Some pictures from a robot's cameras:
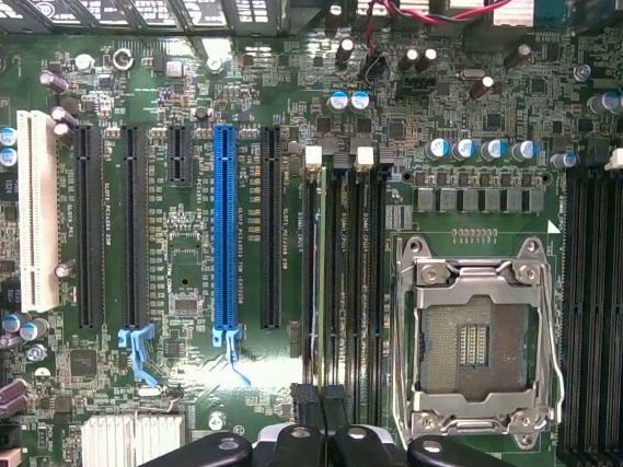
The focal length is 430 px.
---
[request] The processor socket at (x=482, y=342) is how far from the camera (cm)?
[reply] 20.6
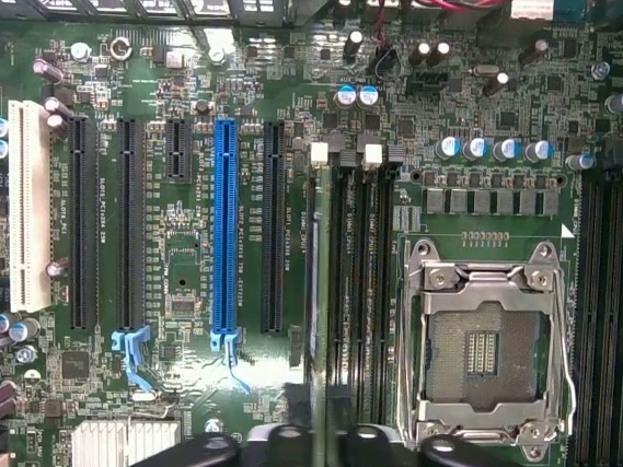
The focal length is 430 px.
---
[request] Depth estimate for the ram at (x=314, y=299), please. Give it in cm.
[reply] 18.7
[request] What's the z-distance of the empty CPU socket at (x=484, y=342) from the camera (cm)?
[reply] 19.7
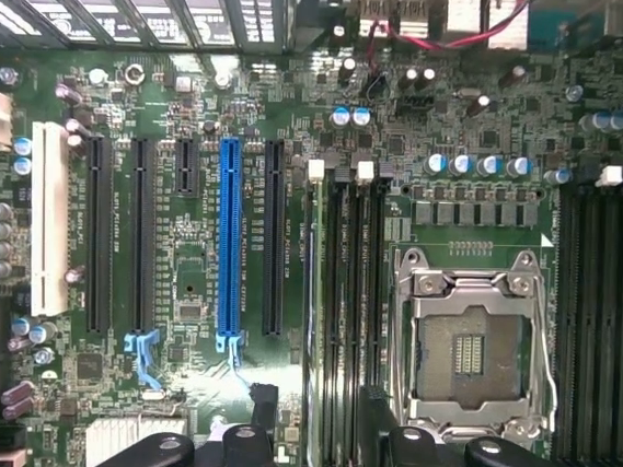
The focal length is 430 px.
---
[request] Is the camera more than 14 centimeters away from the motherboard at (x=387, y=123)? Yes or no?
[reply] Yes
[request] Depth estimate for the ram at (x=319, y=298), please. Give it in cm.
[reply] 20.4
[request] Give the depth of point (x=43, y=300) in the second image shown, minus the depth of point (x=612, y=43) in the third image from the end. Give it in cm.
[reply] -3.0
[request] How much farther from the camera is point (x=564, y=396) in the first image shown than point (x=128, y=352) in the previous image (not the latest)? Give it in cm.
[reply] 3.5
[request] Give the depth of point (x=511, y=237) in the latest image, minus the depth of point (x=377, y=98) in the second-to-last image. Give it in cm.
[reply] 3.1
